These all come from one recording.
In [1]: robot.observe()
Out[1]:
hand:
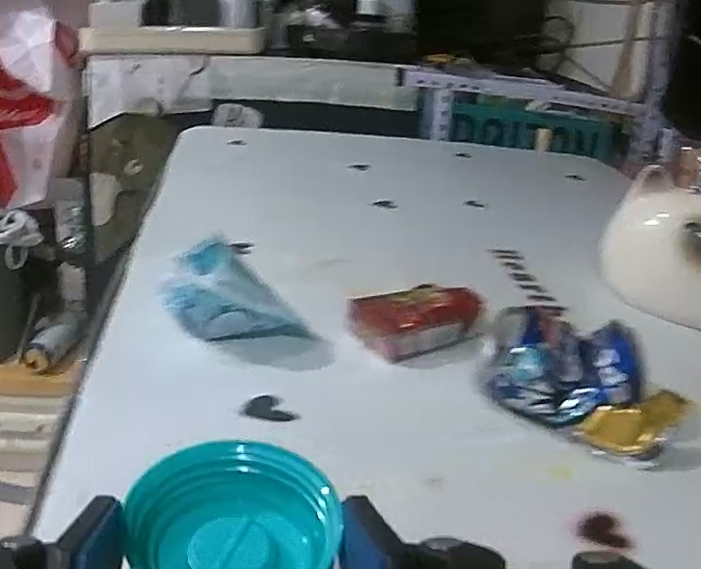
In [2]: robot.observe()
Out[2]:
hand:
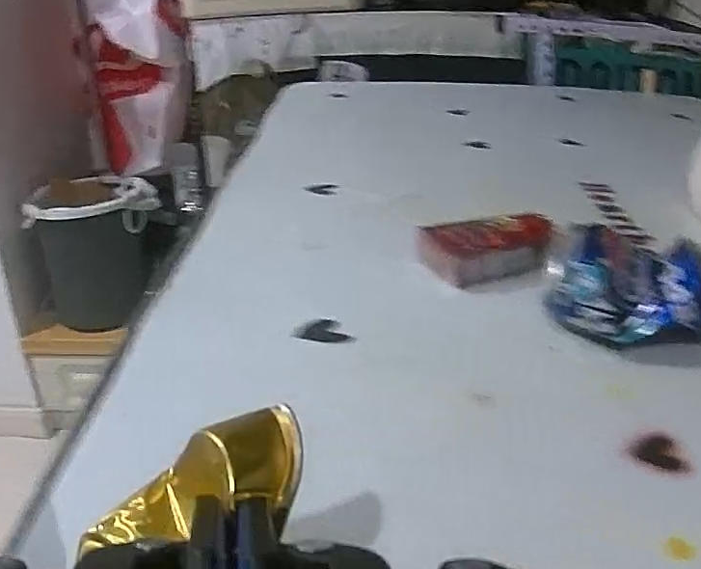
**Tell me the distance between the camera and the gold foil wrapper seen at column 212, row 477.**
roughly 0.142m

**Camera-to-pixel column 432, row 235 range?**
roughly 0.478m

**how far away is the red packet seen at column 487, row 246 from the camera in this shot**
roughly 0.461m

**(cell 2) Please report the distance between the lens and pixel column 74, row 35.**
roughly 1.594m

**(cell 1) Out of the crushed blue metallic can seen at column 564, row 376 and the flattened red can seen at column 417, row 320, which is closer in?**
the crushed blue metallic can

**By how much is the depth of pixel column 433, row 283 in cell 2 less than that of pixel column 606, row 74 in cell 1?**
0.835m

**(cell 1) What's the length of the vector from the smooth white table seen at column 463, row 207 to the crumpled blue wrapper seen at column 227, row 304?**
roughly 0.445m

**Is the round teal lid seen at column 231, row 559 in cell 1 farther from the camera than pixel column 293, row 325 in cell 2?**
no

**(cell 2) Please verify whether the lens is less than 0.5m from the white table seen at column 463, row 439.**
yes

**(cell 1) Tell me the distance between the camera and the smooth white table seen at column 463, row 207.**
roughly 0.820m

